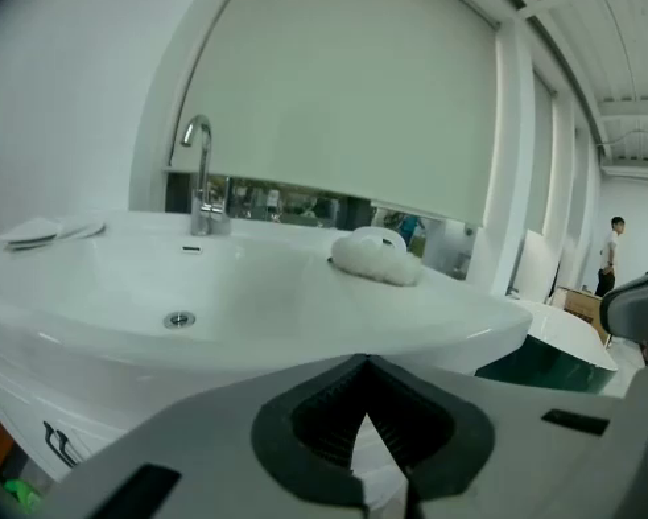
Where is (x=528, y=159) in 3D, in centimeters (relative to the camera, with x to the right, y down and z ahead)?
(118.1, -61.8, 71.8)

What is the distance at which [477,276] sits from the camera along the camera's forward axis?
981 millimetres

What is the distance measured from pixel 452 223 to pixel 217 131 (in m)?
1.457

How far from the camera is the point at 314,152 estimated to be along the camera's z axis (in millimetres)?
690

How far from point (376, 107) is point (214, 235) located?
75.8cm

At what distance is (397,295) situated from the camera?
0.272 metres

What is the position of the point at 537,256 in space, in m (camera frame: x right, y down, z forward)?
(1.964, -0.023, 1.201)

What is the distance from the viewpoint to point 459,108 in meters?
0.726

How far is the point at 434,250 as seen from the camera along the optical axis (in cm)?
132.9

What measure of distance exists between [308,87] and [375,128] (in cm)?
30.6

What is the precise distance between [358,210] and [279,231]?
1.320 feet

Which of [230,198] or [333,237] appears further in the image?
[333,237]

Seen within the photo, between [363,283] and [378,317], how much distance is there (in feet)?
0.385

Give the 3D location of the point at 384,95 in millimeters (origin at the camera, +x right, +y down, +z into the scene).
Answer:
(224, -690, 662)

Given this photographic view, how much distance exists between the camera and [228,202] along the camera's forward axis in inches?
18.29

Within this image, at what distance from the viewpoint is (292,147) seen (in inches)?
26.42

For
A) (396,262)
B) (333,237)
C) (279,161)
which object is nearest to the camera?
(396,262)

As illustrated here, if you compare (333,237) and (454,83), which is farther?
(454,83)

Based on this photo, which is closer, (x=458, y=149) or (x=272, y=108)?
(x=272, y=108)

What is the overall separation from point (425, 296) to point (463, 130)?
1055mm

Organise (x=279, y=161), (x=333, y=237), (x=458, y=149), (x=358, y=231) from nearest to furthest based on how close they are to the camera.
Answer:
(x=358, y=231), (x=333, y=237), (x=279, y=161), (x=458, y=149)

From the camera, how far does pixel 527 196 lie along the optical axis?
78.0 centimetres

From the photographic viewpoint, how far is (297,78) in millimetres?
595
